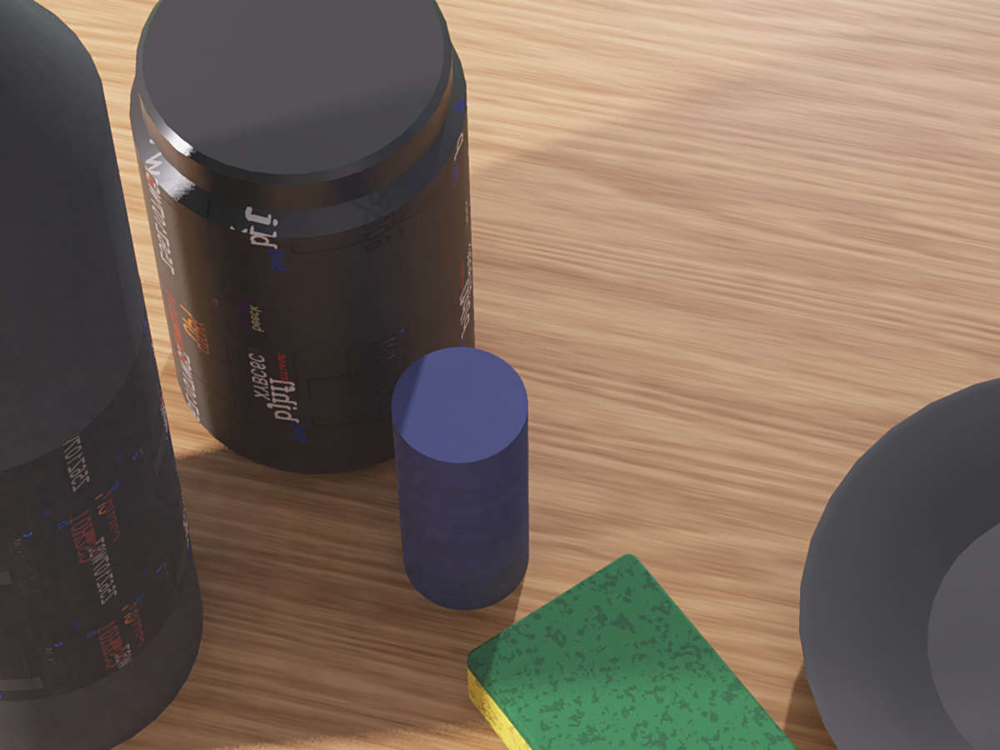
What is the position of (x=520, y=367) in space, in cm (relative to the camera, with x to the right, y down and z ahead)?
(0.6, -0.2, 92.4)

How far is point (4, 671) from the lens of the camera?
807mm

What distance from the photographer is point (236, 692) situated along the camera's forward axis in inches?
34.13

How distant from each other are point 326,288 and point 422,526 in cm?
7.4

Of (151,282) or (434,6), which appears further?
(151,282)

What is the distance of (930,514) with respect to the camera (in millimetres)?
884

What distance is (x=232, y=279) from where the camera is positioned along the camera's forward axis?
2.690 ft

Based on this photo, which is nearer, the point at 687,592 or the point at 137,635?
the point at 137,635

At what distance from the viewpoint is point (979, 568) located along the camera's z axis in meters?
0.88

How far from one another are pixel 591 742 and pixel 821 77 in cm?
25.7

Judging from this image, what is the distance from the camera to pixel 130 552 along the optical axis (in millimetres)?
789

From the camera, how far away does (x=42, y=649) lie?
800 mm

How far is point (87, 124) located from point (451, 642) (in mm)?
249

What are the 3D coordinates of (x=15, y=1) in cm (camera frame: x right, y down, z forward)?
(-10.5, -8.1, 66.8)

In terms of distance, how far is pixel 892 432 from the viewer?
889 millimetres

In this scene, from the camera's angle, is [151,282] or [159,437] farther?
[151,282]

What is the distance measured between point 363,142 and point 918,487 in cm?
20.4

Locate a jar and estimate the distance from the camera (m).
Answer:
(304,214), 0.796 m
